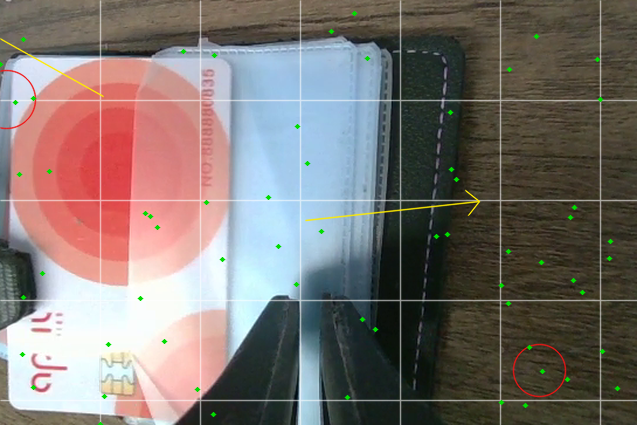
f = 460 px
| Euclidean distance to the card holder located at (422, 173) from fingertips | 3.9cm. |
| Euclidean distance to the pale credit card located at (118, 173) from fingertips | 5.5cm. |
